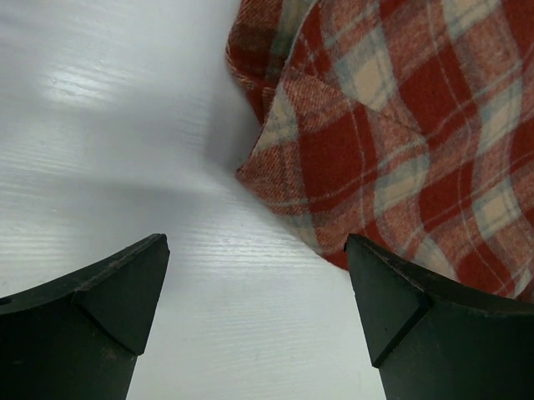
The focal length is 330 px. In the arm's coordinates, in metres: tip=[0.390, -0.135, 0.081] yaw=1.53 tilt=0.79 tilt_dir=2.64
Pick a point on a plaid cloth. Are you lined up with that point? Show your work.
Plaid cloth: at (394, 104)
Where the gripper would land if it went straight down: (218, 211)
Offset right in the picture ≈ 0.097 m
Offset up in the picture ≈ 0.065 m
Picture right, in the arm's axes = (cos(yaw), sin(yaw)) = (cos(1.53), sin(1.53)) = (0.041, 0.999)
Picture up, in the arm's axes = (-sin(yaw), cos(yaw)) = (-0.999, 0.041)
Move = offset right × picture right + offset up × picture up = 0.097 × (0.041, 0.999) + 0.065 × (-0.999, 0.041) = (-0.061, 0.100) m
Target = tip + move = (0.390, -0.135) + (-0.061, 0.100) = (0.329, -0.035) m
Distance to move = √((-0.061)² + 0.100²) = 0.117 m
Lined up (within 0.02 m)? 0.117 ≥ 0.02, so no
